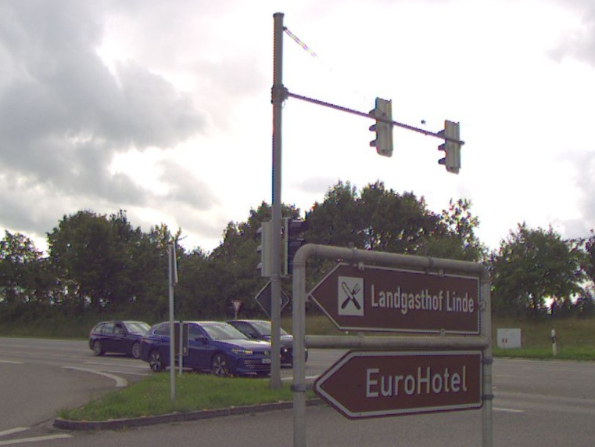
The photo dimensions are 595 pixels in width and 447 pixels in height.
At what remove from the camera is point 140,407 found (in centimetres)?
1172

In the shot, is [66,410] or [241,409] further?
[241,409]

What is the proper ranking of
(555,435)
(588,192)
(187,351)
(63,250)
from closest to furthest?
(588,192)
(555,435)
(187,351)
(63,250)

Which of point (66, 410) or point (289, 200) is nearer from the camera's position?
point (66, 410)

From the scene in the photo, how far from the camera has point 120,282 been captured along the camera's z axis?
64.9 metres

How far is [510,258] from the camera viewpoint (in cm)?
5093

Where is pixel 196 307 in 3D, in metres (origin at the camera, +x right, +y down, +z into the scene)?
(-8.03, 6.33, 60.49)

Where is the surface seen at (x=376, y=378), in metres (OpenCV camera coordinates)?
(0.42, 0.79, 4.11)

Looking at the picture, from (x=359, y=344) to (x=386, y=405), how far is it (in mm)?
393

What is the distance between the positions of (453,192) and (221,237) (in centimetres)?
2155

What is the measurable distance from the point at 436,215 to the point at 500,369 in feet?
172

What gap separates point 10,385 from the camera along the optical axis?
16.5m

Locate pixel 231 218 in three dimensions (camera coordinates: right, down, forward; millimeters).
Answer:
(-6371, -471, 74134)

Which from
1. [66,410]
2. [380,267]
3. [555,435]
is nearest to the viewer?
[555,435]

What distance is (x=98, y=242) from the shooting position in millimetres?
67118

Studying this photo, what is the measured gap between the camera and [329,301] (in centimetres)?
399

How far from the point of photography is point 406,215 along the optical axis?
235ft

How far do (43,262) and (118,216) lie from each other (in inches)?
343

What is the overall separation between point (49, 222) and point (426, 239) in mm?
39068

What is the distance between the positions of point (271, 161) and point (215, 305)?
4396 centimetres

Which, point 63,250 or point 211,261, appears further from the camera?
point 63,250

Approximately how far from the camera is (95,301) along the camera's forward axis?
68261 mm

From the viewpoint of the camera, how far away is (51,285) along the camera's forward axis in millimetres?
71407
